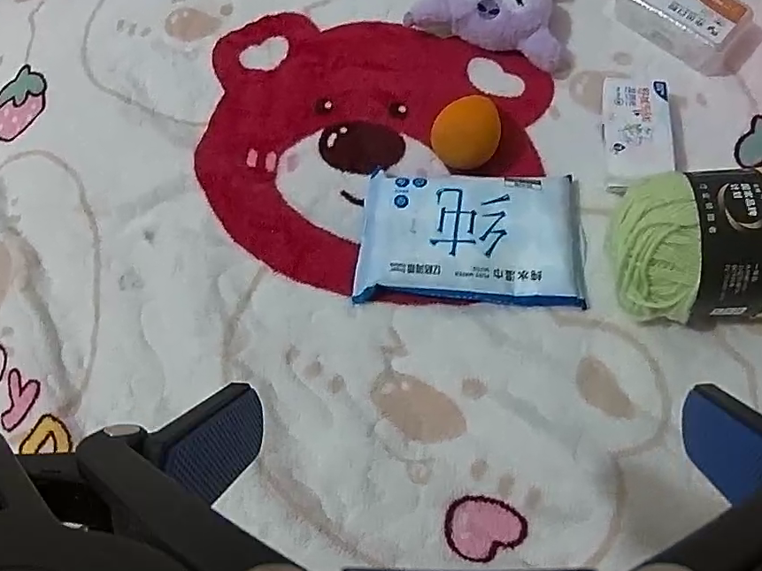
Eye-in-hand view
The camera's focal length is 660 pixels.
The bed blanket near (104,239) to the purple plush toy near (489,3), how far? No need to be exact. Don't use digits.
Thirty centimetres
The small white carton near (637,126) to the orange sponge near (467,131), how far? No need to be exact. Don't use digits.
Eleven centimetres
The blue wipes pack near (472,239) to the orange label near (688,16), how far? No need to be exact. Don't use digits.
Twenty-two centimetres
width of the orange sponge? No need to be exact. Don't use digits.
Five centimetres
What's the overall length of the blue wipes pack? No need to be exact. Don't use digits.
Twelve centimetres
